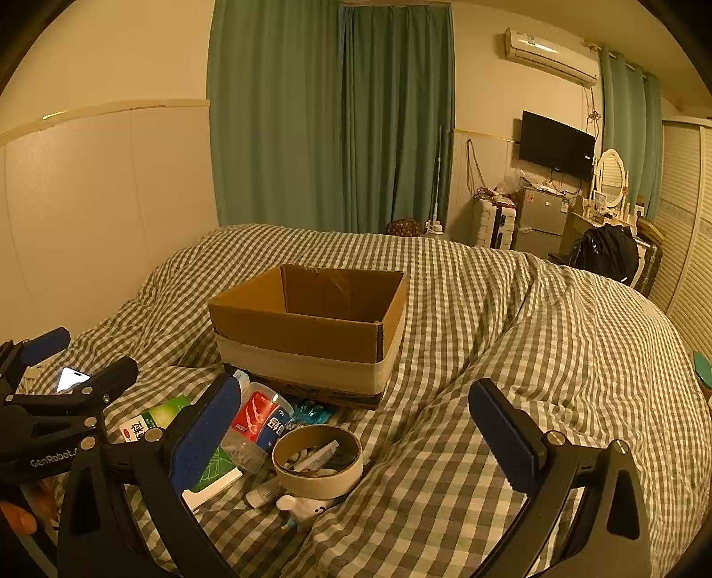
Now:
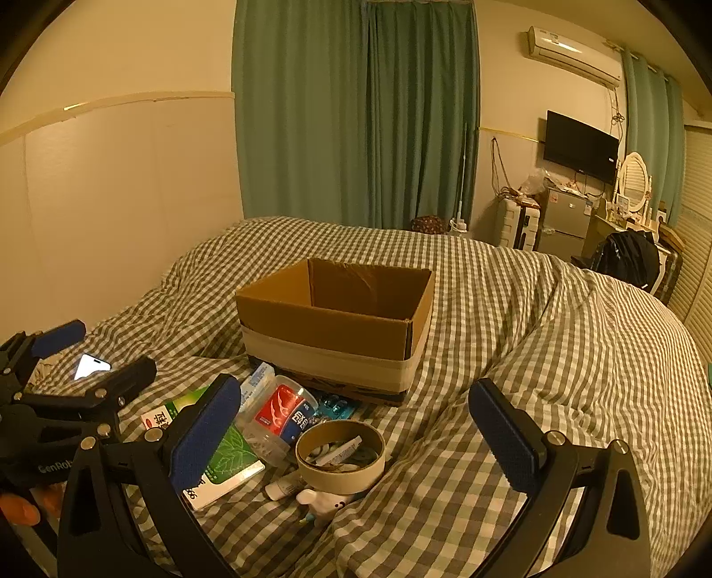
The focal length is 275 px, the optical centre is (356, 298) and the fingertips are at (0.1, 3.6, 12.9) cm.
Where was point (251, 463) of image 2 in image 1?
[227, 470]
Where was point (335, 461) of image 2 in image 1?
[313, 466]
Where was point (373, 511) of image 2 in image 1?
[352, 515]
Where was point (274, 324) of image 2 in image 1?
[248, 331]
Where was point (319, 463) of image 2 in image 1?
[297, 469]
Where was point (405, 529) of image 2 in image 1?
[385, 533]
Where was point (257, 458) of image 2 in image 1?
[234, 466]
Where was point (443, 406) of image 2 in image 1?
[421, 407]
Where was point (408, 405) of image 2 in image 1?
[385, 407]
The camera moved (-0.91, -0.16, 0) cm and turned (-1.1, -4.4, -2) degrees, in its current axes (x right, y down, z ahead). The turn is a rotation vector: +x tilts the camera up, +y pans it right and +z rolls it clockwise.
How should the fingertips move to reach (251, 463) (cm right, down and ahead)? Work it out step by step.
Match in image 1: (227, 470)
Lens distortion: too large to triangulate
Estimated depth ≈ 18.8 cm
Right of the camera ≈ -8.8 cm
Down from the camera ≈ 13.8 cm
Offset = (right, down, depth) - fingertips = (-8.8, 13.8, 18.8) - (0.1, 3.6, 12.9) = (-8.9, 10.2, 5.9) cm
Between the fingers? no
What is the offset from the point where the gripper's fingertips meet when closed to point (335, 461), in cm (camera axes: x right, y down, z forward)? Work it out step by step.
Match in image 1: (313, 466)
Lens distortion: too large to triangulate
Estimated depth ≈ 22.9 cm
Right of the camera ≈ -2.0 cm
Down from the camera ≈ 15.5 cm
Offset = (right, down, depth) - fingertips = (-2.0, 15.5, 22.9) - (0.1, 3.6, 12.9) = (-2.1, 11.9, 10.0) cm
Between the fingers? no
